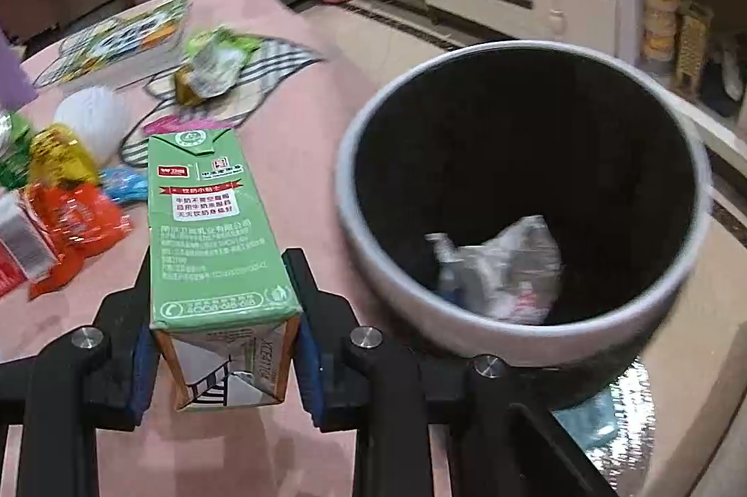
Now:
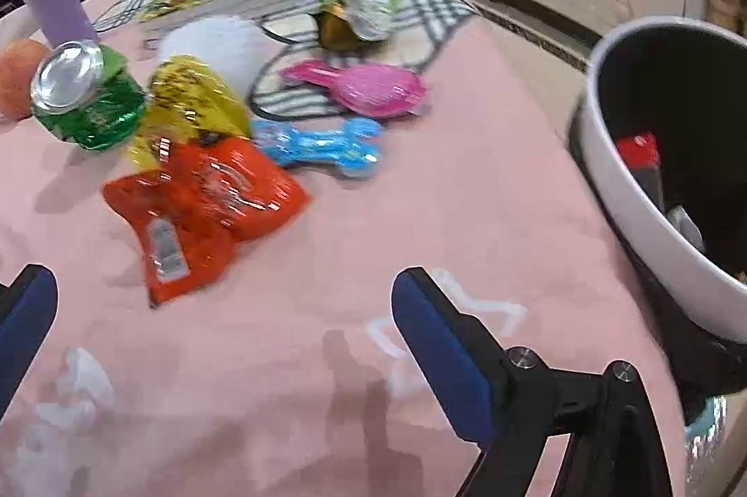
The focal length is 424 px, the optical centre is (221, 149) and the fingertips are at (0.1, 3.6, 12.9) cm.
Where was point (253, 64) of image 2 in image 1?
[118, 124]
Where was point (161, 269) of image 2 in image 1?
[33, 276]
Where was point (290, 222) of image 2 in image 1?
[117, 244]
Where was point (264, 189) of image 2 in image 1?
[101, 220]
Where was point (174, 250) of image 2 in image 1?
[42, 263]
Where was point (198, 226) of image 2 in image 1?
[56, 247]
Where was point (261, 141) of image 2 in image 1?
[108, 185]
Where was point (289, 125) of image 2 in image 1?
[134, 171]
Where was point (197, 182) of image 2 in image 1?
[56, 216]
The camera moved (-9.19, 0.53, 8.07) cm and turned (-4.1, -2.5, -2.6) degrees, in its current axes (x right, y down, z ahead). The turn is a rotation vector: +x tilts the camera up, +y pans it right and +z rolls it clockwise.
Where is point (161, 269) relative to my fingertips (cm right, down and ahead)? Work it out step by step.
Match in image 1: (33, 276)
Lens distortion: too large to triangulate
Depth ≈ 19.1 cm
Right of the camera ≈ -2.8 cm
Down from the camera ≈ 5.6 cm
Offset = (right, down, depth) − fingertips = (-2.8, 5.6, 19.1) − (0.1, 3.6, 12.9) = (-2.9, 2.0, 6.2) cm
If I closed now, would that point be between the fingertips? no
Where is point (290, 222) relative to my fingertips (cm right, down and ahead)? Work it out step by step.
Match in image 1: (117, 244)
Lens distortion: small
With the camera's turn undone = (117, 244) rotated by (4.1, 2.5, 2.6) degrees = (134, 208)
Shift in x = 134 − 290 = -156 px
Pixels from centre = 134 − 221 = -87 px
Depth = (focal length × move right − pixels from centre × move ahead) / shift = (424 × (-9.19) − (-87) × 8.07) / (-156) = (-3896.56 − (-702.09)) / (-156) = -3194.47 / (-156) = 20.5 cm
Right of the camera = (x − centre x) × depth / focal length = (290 − 221) × 20.5 / 424 = 3.3 cm
Down from the camera = (y − centre y) × depth / focal length = (222 − 149) × 20.5 / 424 = 3.5 cm
Offset = (right, down, depth) − fingertips = (3.3, 3.5, 20.5) − (0.1, 3.6, 12.9) = (3.2, -0.1, 7.6) cm
If I closed now, would that point be between the fingertips? no
